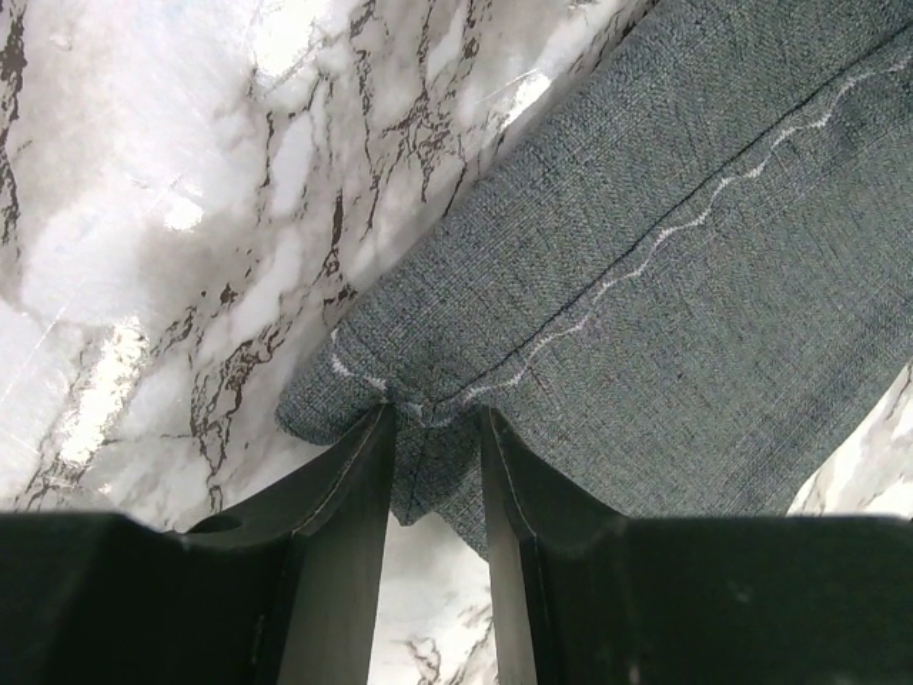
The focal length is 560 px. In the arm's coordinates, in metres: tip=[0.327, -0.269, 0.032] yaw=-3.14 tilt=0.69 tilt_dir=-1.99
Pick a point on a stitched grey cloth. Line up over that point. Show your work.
Stitched grey cloth: at (674, 288)
Spot straight below the gripper: (433, 415)
Offset right in the image ≈ 0.073 m
Offset up in the image ≈ 0.031 m
Image right, in the arm's axes = (cos(yaw), sin(yaw)) = (cos(-3.14), sin(-3.14)) = (-1.000, -0.002)
Image up, in the arm's axes = (-sin(yaw), cos(yaw)) = (0.002, -1.000)
Move = offset right * image right + offset up * image up = 0.073 * (-1.000, -0.002) + 0.031 * (0.002, -1.000) = (-0.073, -0.031) m
New position = tip + move = (0.327, -0.269) + (-0.073, -0.031) = (0.254, -0.300) m
Distance to move = sqrt((-0.073)^2 + (-0.031)^2) = 0.079 m
Lined up before the move (within 0.02 m)? 0.079 >= 0.02, so no
